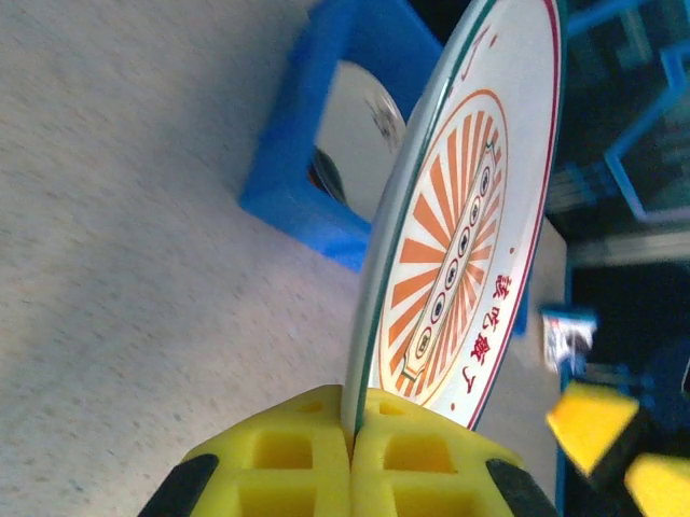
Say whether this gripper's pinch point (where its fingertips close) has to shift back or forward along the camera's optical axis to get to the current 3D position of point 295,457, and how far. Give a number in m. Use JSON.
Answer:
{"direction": "back", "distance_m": 0.022}

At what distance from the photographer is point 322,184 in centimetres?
35.4

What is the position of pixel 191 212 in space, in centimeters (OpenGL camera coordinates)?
(-11.8, 3.5, -32.3)

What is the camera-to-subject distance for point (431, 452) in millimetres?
70

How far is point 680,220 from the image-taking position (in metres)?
0.787

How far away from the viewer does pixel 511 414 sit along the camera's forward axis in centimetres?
65.1

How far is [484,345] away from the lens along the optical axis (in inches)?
7.77

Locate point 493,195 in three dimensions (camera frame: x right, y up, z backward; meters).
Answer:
(0.058, 0.024, -0.163)

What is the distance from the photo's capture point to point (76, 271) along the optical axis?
260 mm

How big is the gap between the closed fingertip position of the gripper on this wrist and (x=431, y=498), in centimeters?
3.7

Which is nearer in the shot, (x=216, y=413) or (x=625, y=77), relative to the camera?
(x=216, y=413)

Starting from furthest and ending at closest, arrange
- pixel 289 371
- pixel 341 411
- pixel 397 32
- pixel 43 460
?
pixel 397 32 > pixel 289 371 > pixel 43 460 > pixel 341 411

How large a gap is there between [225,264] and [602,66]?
54.6 centimetres

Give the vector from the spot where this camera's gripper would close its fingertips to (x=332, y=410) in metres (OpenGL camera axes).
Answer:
(-0.004, 0.006, 0.015)

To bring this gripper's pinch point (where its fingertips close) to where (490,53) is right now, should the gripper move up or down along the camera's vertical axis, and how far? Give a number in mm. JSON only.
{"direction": "up", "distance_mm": 92}

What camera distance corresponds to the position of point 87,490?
25.6 cm

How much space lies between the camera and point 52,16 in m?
0.271

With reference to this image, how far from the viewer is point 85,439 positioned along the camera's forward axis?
0.258 meters

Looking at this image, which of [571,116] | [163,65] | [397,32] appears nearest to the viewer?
[163,65]

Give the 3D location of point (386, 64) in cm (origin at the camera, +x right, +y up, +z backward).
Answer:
(4.4, 20.7, -44.5)

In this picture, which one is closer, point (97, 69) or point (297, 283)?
point (97, 69)

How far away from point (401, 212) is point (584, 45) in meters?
0.602

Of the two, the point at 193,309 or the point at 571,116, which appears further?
the point at 571,116

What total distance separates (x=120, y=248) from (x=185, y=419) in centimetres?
13.1

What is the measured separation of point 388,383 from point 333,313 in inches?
11.55

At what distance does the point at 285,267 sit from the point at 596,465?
27.6 cm

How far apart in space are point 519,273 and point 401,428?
0.518ft
